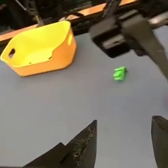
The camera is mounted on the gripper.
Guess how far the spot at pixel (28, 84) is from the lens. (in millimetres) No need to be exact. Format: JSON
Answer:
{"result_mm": 449}
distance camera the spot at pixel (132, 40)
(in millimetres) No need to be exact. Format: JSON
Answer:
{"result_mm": 215}
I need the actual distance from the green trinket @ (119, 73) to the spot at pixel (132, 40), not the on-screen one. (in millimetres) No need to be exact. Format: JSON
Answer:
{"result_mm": 131}
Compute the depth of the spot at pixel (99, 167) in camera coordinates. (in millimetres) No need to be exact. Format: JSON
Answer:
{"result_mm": 248}
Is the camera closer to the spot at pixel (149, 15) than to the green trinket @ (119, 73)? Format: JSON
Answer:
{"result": true}
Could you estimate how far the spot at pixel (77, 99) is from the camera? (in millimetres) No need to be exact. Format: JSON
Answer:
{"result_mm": 358}
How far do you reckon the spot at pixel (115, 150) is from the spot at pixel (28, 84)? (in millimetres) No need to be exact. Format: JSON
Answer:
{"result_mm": 259}
